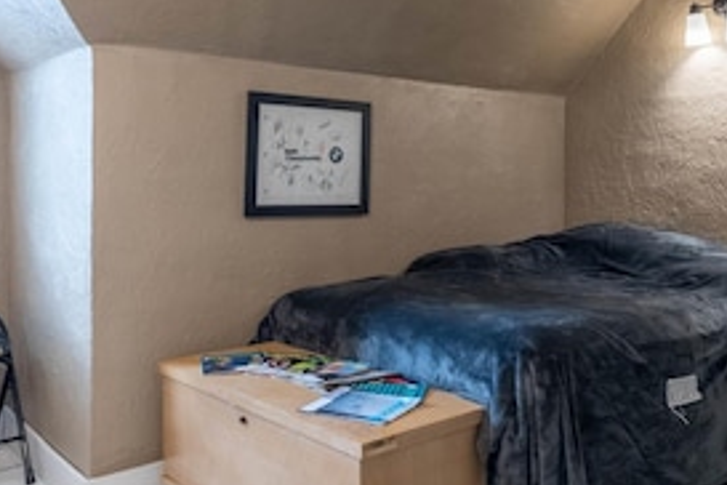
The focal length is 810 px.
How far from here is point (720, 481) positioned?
109 inches

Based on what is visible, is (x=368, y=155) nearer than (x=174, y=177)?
No

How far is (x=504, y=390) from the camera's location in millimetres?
2232

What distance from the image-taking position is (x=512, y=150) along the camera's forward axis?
4.23m

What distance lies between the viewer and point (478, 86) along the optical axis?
4052 millimetres

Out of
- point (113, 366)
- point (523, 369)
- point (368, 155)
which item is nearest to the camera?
point (523, 369)

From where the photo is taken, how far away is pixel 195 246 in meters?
3.15

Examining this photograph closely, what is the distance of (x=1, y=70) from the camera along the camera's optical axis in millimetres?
3708

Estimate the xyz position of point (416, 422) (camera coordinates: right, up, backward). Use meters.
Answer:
(0.15, -0.46, -2.16)

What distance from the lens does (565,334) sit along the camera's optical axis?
2.33m

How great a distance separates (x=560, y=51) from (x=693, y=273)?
4.79 feet

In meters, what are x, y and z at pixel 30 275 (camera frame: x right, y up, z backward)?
(-1.34, -0.12, -3.53)

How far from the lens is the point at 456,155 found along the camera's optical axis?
3.99 metres

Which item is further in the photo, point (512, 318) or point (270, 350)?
point (270, 350)

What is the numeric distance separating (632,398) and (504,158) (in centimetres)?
199

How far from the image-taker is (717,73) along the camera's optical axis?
12.0ft

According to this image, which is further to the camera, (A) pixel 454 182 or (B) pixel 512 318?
(A) pixel 454 182

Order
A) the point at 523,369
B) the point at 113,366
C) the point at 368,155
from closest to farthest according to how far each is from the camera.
the point at 523,369
the point at 113,366
the point at 368,155

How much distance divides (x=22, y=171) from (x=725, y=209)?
3.13 m

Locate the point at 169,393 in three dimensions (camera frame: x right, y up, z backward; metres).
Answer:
(-0.65, -0.51, -2.98)

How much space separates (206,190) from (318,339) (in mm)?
712

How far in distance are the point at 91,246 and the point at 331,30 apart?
123 centimetres

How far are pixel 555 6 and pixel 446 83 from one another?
647 mm
